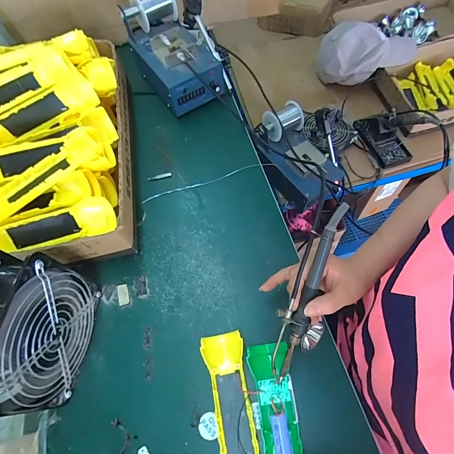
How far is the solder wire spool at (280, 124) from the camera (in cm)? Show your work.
Edges: (264, 129), (302, 111)
Actual size ≈ 9.4 cm
Size in pixels = √((302 - 264)² + (129 - 111)²) = 42 px
Focal length ≈ 290 px
Distance from the camera = focal length × actual size / size in pixels = 290 × 9.4 / 42 = 64.9 cm
